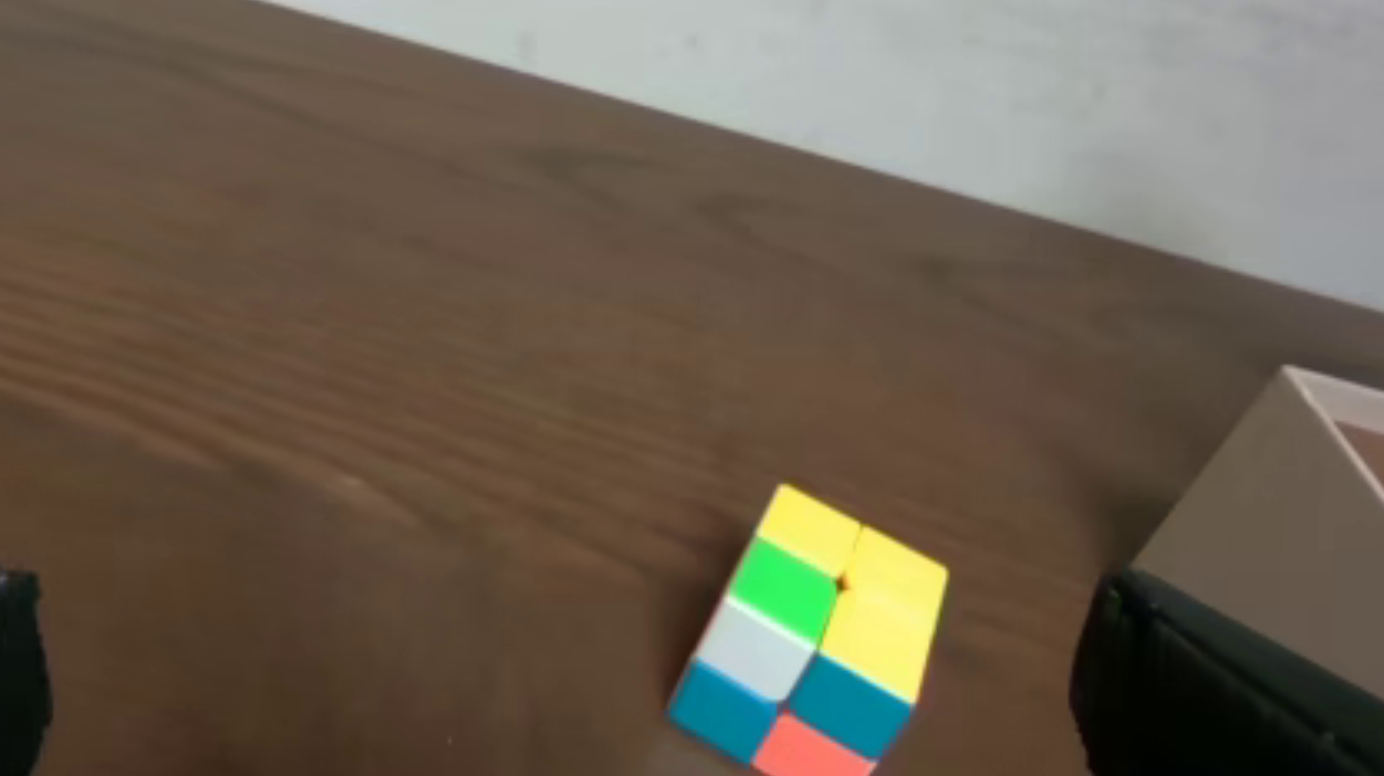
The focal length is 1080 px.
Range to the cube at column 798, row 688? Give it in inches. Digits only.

10.2

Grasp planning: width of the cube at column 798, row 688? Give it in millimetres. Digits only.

49

